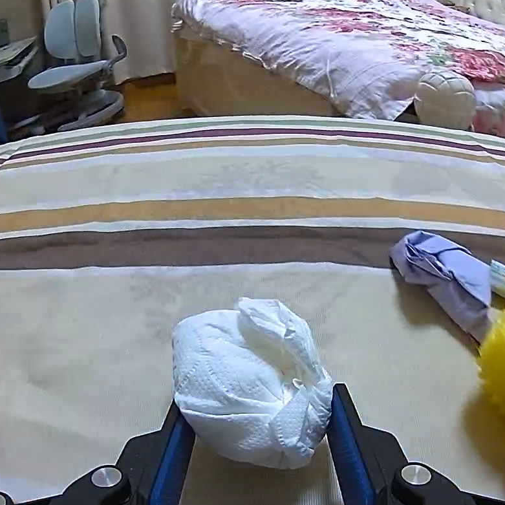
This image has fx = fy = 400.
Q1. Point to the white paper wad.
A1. (x=251, y=385)

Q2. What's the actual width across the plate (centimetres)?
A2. I don't see the plate anywhere in the frame.

